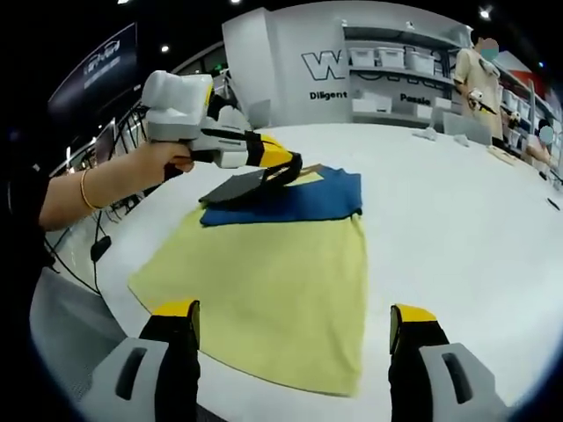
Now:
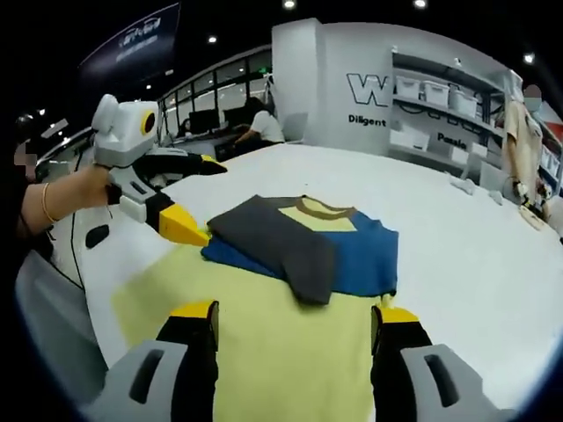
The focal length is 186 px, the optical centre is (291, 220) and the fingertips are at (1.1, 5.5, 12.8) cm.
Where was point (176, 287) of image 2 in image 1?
[186, 253]
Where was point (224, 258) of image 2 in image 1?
[221, 220]
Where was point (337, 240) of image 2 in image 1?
[309, 188]
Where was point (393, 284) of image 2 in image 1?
[359, 205]
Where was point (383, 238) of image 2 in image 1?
[346, 180]
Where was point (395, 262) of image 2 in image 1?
[359, 193]
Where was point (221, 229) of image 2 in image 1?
[213, 201]
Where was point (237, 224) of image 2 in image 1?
[225, 195]
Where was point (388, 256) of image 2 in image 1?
[352, 190]
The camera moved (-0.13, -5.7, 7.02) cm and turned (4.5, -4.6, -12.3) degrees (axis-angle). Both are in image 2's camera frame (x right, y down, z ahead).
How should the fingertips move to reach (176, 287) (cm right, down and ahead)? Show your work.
Same point in image 1: (186, 253)
Lens distortion: too large to triangulate
Depth ≈ 21.6 cm
Right of the camera ≈ -16.5 cm
Down from the camera ≈ 9.7 cm
From the fingertips = (right, down, depth) - fingertips = (-16.5, 9.7, 21.6) - (1.1, 5.5, 12.8) = (-17.6, 4.2, 8.8) cm
Would closing now pinch that exact spot? no
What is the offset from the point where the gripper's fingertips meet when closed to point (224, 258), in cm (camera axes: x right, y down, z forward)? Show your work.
Same point in image 1: (221, 220)
Lens distortion: too large to triangulate
Depth ≈ 26.7 cm
Right of the camera ≈ -10.2 cm
Down from the camera ≈ 5.7 cm
From the fingertips = (right, down, depth) - fingertips = (-10.2, 5.7, 26.7) - (1.1, 5.5, 12.8) = (-11.3, 0.2, 13.9) cm
Would closing now pinch that exact spot? no
